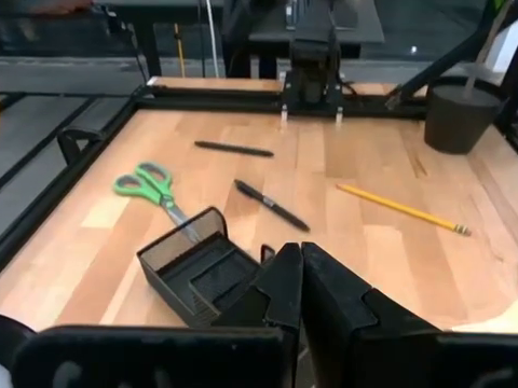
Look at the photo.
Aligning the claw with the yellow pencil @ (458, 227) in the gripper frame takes 241 mm to the right and 138 mm down.
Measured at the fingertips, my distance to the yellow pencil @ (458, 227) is 423 mm.
